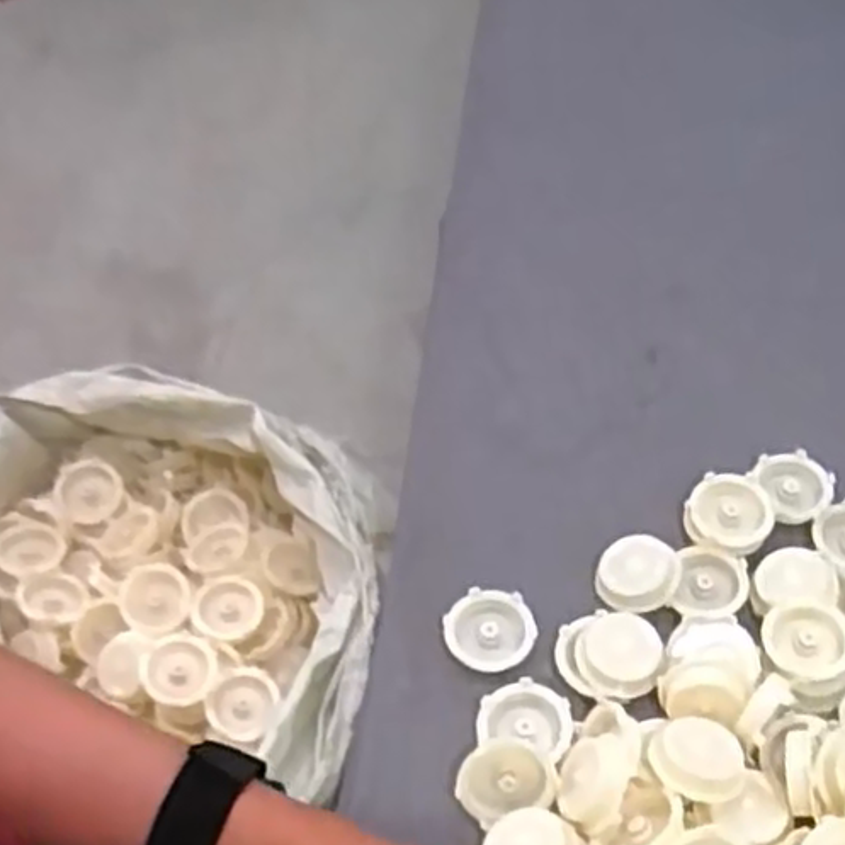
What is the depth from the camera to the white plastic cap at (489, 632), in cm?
73.0
